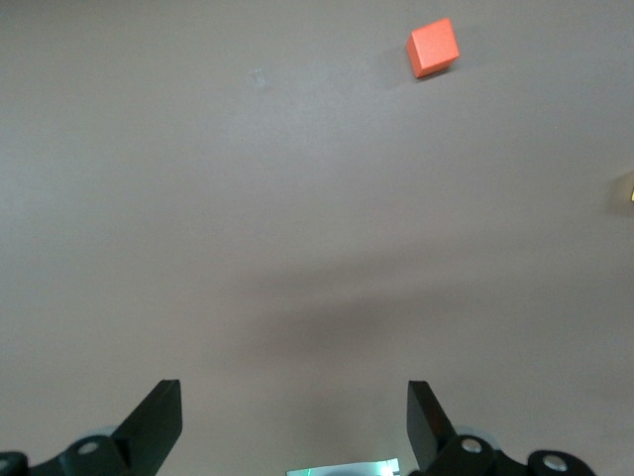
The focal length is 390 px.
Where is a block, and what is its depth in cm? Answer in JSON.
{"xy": [432, 45], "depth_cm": 49.2}
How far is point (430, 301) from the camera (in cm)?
59.0
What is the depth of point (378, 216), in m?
0.574
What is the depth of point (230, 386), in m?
0.635
